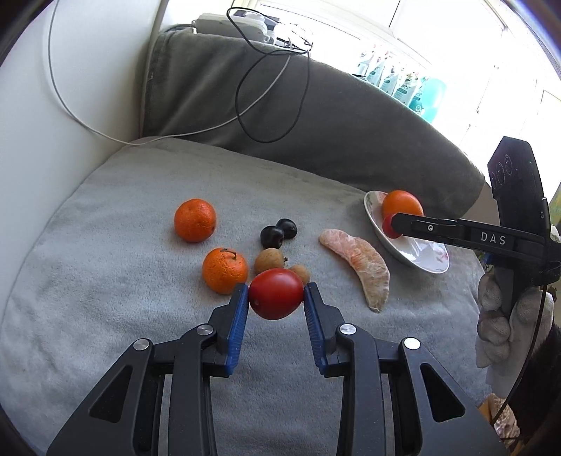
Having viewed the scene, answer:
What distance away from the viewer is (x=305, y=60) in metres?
0.252

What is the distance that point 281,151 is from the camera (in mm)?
364

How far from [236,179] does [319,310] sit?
231mm

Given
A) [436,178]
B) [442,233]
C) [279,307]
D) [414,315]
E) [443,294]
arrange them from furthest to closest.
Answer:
[436,178] → [443,294] → [414,315] → [442,233] → [279,307]

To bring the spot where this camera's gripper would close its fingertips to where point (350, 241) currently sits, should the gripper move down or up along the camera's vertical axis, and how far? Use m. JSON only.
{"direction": "up", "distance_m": 0.026}

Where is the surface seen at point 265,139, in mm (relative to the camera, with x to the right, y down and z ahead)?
(-18, -162, 347)

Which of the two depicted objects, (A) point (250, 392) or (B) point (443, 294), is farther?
(B) point (443, 294)

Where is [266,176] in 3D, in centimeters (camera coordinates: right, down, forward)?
(-1.5, -8.4, 30.9)

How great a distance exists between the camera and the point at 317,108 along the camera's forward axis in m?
0.307

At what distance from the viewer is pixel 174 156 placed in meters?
0.278

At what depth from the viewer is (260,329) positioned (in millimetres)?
150

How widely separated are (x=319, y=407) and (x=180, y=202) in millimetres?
233

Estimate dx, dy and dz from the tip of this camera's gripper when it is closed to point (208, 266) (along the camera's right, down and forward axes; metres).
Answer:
(-0.049, -0.011, 0.022)

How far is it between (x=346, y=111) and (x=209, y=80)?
230mm

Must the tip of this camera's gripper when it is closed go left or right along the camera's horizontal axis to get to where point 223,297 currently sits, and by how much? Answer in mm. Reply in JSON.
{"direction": "left", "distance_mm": 41}

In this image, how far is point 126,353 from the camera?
0.187ft

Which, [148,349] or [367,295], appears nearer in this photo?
[148,349]

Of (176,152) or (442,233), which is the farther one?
(176,152)

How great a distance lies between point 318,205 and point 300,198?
0.028 m

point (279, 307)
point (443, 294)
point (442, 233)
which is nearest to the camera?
point (279, 307)

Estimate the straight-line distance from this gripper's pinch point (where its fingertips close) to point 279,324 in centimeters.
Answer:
4.5

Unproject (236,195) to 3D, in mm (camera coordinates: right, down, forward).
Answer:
(-49, -47, 258)

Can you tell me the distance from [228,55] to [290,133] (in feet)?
0.561

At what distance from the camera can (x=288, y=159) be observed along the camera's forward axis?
37.5 centimetres

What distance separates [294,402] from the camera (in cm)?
11.4

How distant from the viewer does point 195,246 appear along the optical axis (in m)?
0.188

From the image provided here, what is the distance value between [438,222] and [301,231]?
0.150 meters
